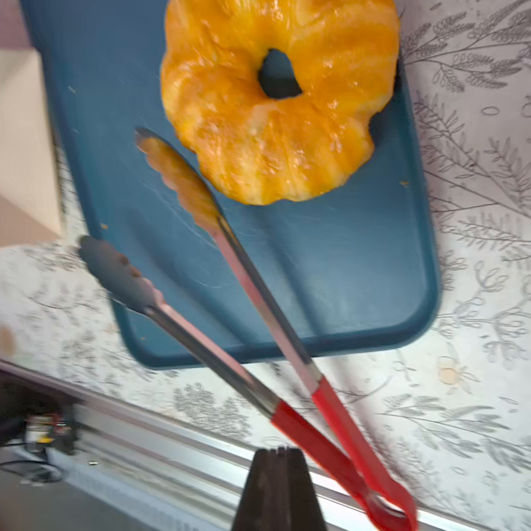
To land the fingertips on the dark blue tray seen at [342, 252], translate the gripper 5 centimeters to the right, 1 centimeter up and 14 centimeters forward.
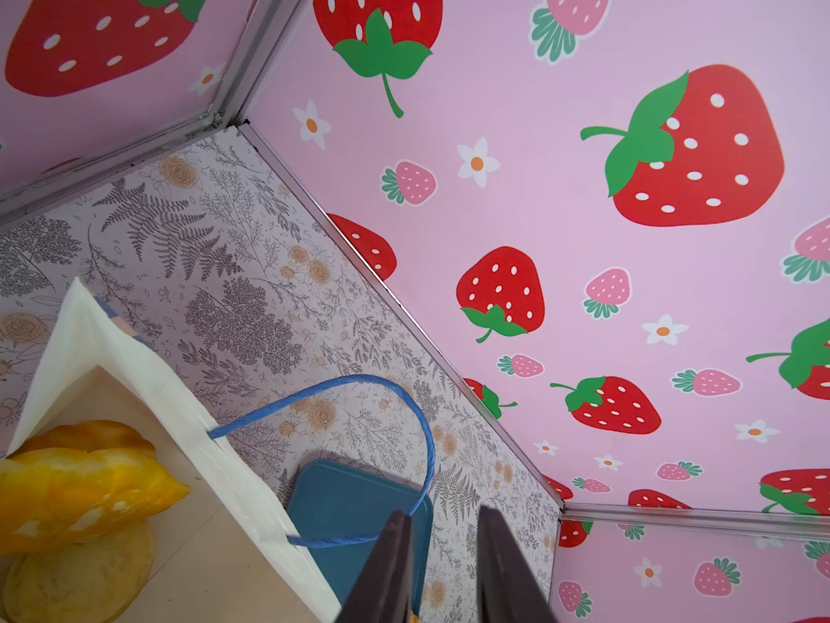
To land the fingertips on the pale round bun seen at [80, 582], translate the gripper 30 centimeters to the left, 21 centimeters down and 10 centimeters forward.
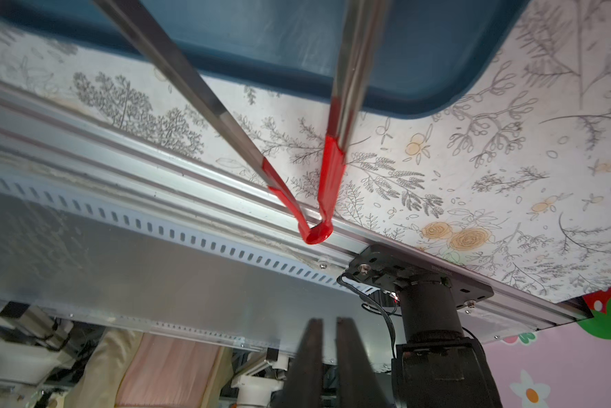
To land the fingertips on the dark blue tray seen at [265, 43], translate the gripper 3 centimeters to the left, 10 centimeters up and 9 centimeters forward.
